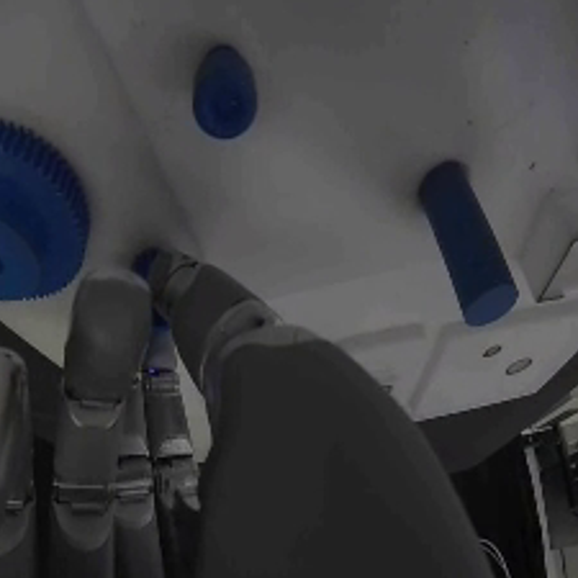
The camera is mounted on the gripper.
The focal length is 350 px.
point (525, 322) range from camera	0.20 metres
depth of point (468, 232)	0.09 metres
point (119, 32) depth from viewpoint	0.06 metres
